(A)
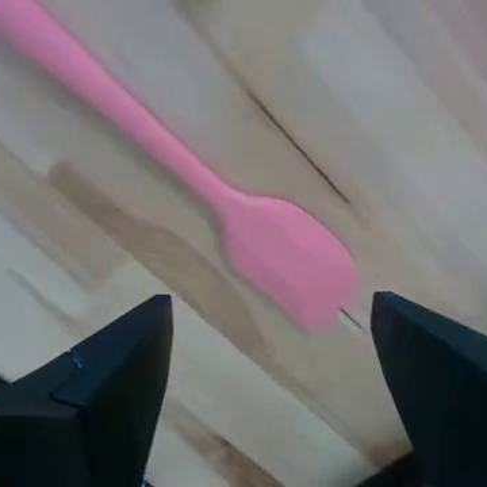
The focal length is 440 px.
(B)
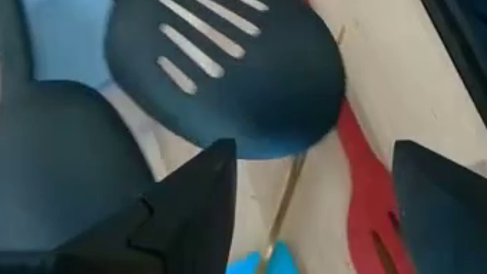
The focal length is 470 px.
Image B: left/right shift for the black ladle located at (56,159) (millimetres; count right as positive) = -88
